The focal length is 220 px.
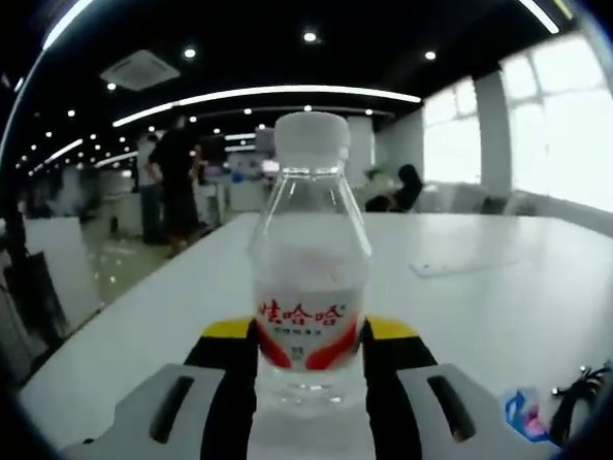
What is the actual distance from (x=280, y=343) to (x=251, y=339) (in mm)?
13

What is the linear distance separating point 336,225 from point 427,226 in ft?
2.292

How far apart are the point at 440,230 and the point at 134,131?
5473 mm

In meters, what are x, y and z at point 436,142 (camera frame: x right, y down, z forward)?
(2.442, -1.630, 3.375)

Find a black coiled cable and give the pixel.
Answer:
(578,391)

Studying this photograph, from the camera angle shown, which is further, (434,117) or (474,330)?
(434,117)

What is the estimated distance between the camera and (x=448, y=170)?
10.315 feet

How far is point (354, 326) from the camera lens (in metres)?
0.085

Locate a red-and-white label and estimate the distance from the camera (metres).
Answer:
(312, 297), 0.078 metres

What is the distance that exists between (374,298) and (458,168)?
3698mm

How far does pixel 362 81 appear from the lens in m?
3.415

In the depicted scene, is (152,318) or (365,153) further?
(365,153)

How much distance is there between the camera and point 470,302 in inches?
8.56

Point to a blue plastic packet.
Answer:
(524,415)

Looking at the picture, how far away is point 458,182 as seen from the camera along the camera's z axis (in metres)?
2.902

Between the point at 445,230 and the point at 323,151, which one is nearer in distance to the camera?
the point at 323,151

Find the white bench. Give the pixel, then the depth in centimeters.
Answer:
(464, 314), 19.9 centimeters

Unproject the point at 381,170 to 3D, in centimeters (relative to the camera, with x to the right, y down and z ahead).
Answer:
(113.0, -89.2, 309.5)

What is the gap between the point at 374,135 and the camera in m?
5.134

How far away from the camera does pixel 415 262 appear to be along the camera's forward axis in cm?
36.6

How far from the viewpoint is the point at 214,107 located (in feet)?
13.433
